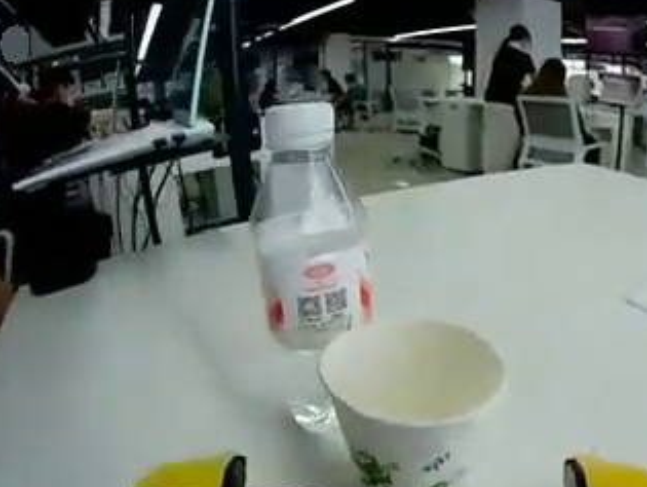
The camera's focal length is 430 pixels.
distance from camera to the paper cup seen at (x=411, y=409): 14 centimeters
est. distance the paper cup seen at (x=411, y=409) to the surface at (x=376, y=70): 557 centimeters
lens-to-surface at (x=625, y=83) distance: 261 centimeters
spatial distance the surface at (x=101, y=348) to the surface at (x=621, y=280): 50 centimeters
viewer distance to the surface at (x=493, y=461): 20 centimeters
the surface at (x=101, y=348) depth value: 34 centimeters
